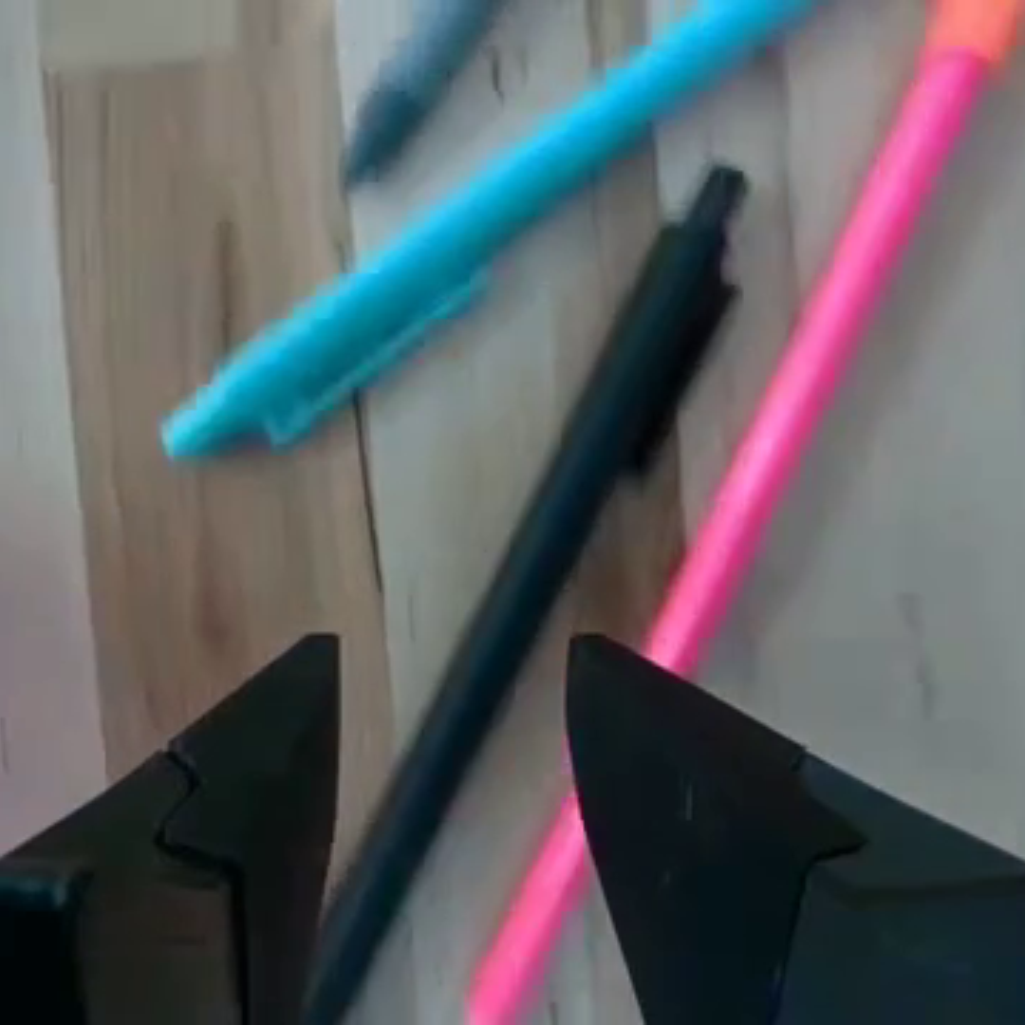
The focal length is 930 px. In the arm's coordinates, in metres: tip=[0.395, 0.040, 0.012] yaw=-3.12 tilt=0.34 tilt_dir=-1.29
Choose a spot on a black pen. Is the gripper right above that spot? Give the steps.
Black pen: at (565, 542)
Where the gripper would land: (470, 652)
Error right in the image ~ 0.012 m
Error up in the image ~ 0.015 m
Image right, in the arm's axes = (cos(yaw), sin(yaw)) = (cos(-3.12), sin(-3.12)) = (-1.000, -0.022)
Image up, in the arm's axes = (-sin(yaw), cos(yaw)) = (0.022, -1.000)
Move = error right * image right + error up * image up = 0.012 * (-1.000, -0.022) + 0.015 * (0.022, -1.000) = (-0.012, -0.015) m
Target = tip + move = (0.395, 0.040) + (-0.012, -0.015) = (0.383, 0.025) m
Length of the move = sqrt((-0.012)**2 + (-0.015)**2) = 0.019 m
Lined up (within 0.02 m)? 0.019 < 0.02, so yes
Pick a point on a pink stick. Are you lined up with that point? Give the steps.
Pink stick: at (778, 456)
Where the gripper would land: (470, 652)
Error right in the image ~ 0.042 m
Error up in the image ~ 0.027 m
Image right, in the arm's axes = (cos(yaw), sin(yaw)) = (cos(-3.12), sin(-3.12)) = (-1.000, -0.022)
Image up, in the arm's axes = (-sin(yaw), cos(yaw)) = (0.022, -1.000)
Move = error right * image right + error up * image up = 0.042 * (-1.000, -0.022) + 0.027 * (0.022, -1.000) = (-0.041, -0.028) m
Target = tip + move = (0.395, 0.040) + (-0.041, -0.028) = (0.354, 0.012) m
Length of the move = sqrt((-0.041)**2 + (-0.028)**2) = 0.050 m
Lined up (within 0.02 m)? 0.050 >= 0.02, so no
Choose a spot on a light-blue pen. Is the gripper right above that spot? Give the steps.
Light-blue pen: at (465, 229)
Where the gripper would land: (470, 652)
Error right in the image ~ -0.001 m
Error up in the image ~ 0.059 m
Image right, in the arm's axes = (cos(yaw), sin(yaw)) = (cos(-3.12), sin(-3.12)) = (-1.000, -0.022)
Image up, in the arm's axes = (-sin(yaw), cos(yaw)) = (0.022, -1.000)
Move = error right * image right + error up * image up = -0.001 * (-1.000, -0.022) + 0.059 * (0.022, -1.000) = (0.002, -0.059) m
Target = tip + move = (0.395, 0.040) + (0.002, -0.059) = (0.397, -0.019) m
Length of the move = sqrt(0.002**2 + (-0.059)**2) = 0.059 m
Lined up (within 0.02 m)? 0.059 >= 0.02, so no
